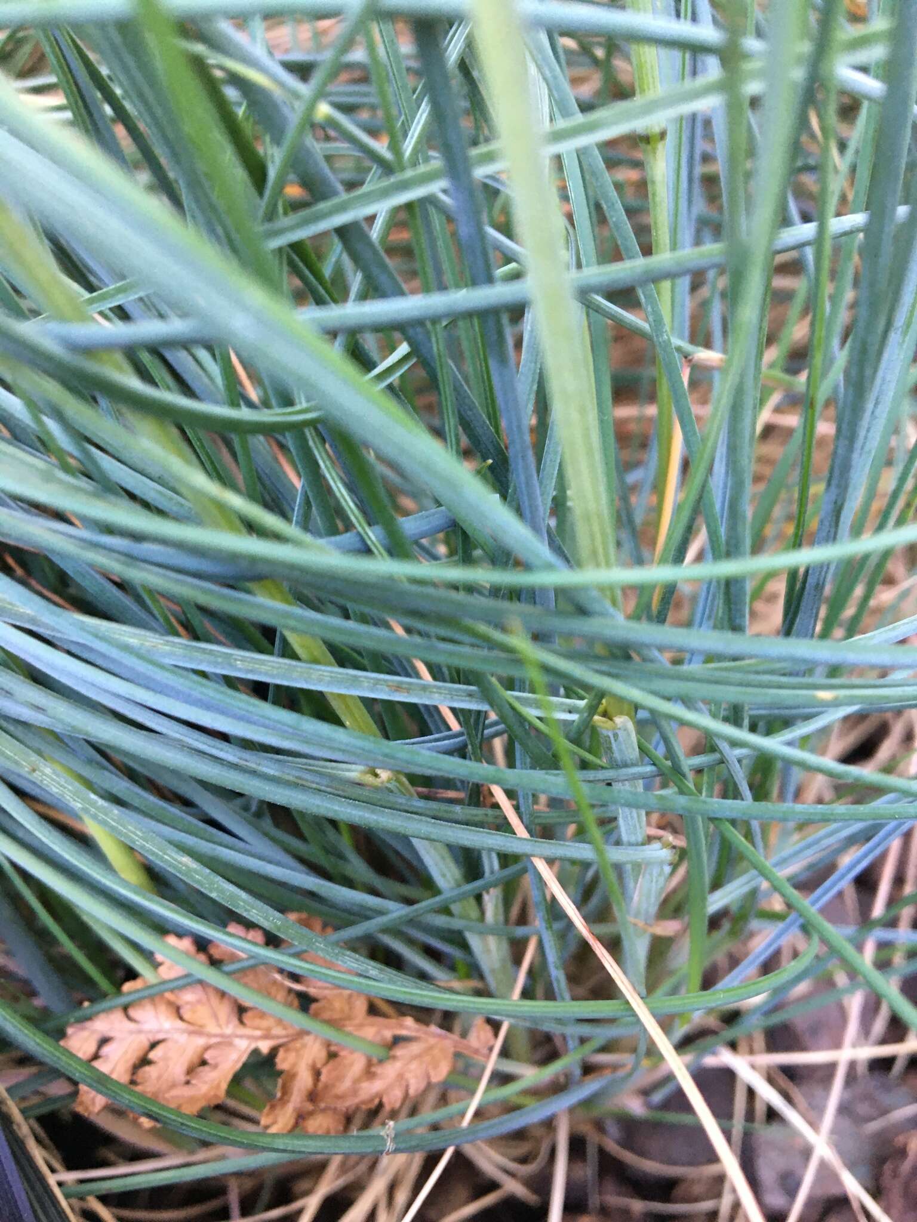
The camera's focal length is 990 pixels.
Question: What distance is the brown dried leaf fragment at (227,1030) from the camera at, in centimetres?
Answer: Approximately 12.5 cm.

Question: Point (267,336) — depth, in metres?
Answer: Approximately 0.062 m.

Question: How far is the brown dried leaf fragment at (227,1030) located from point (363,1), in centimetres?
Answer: Approximately 11.2 cm.

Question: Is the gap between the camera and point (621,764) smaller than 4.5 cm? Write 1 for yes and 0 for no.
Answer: 0

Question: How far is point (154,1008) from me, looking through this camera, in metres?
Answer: Approximately 0.125 m.

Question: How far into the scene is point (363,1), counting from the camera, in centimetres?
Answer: Approximately 6.7 cm.

